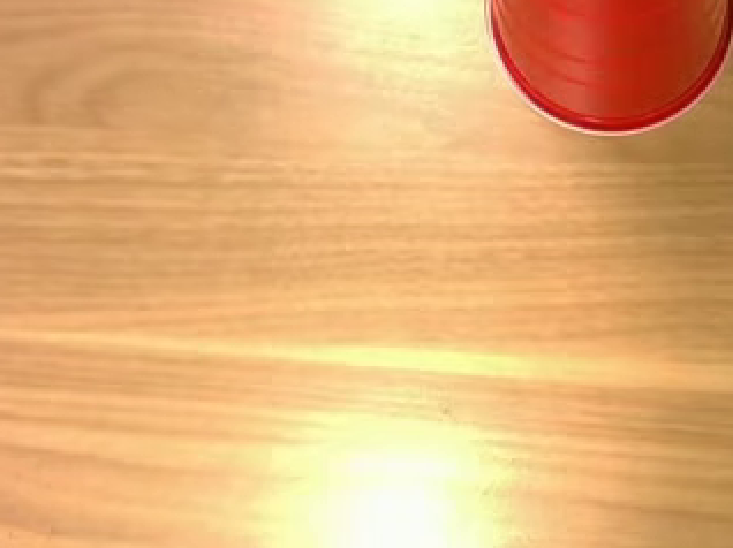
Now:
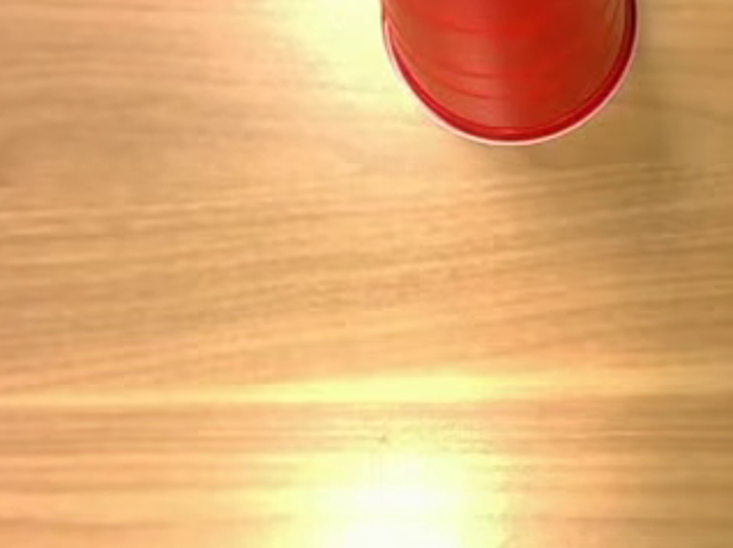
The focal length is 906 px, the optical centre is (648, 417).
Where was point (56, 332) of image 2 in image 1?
[136, 275]
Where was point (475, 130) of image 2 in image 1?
[566, 116]
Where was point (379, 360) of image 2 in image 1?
[449, 332]
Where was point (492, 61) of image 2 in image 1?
[600, 48]
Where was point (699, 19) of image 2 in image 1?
out of view
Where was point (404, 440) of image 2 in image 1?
[466, 413]
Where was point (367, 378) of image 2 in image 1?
[436, 349]
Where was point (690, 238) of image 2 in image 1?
out of view
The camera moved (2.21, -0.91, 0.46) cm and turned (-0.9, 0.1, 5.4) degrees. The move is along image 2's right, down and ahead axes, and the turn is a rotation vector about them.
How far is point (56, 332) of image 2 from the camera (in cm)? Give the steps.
Same point in image 1: (136, 275)
Lens distortion: too large to triangulate
Depth by eye ≈ 33.3 cm
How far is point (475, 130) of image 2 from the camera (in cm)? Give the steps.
Same point in image 1: (566, 116)
Lens distortion: small
With the camera's turn undone = (566, 116) rotated by (0.9, -0.1, -5.4) degrees = (535, 109)
Disparity in x = 535 - 475 = 60 px
Pixels from centre = 535 - 648 = -113 px
Depth = (focal length × move right - pixels from centre × move ahead) / disparity = (906 × 2.21 - (-113) × 0.46) / 60 = (2002.26 - (-51.98)) / 60 = 2054.24 / 60 = 34.2 cm
